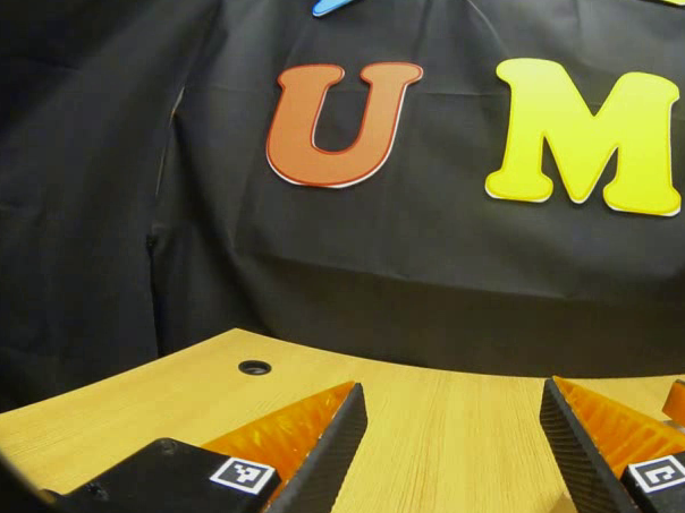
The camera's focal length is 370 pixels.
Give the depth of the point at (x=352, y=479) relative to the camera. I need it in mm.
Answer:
282 mm
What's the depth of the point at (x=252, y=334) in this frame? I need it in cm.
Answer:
64.3 cm
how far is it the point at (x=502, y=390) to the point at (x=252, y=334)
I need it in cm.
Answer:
43.8 cm
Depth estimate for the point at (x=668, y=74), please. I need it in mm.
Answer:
364 mm
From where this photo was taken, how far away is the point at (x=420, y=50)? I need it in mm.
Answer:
562 mm
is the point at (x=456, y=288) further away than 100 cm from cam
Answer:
Nope
